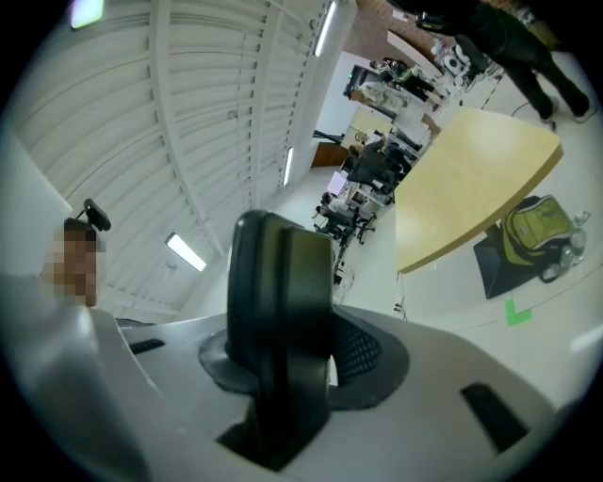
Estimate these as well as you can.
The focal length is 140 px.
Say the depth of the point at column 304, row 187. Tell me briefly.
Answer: Looks like 16.9 feet.
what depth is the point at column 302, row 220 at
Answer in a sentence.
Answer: I'd say 14.0 feet.
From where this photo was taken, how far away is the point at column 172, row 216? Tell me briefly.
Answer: Looks like 5.4 feet.
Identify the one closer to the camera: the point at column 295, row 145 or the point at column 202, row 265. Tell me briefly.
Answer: Should be the point at column 202, row 265.
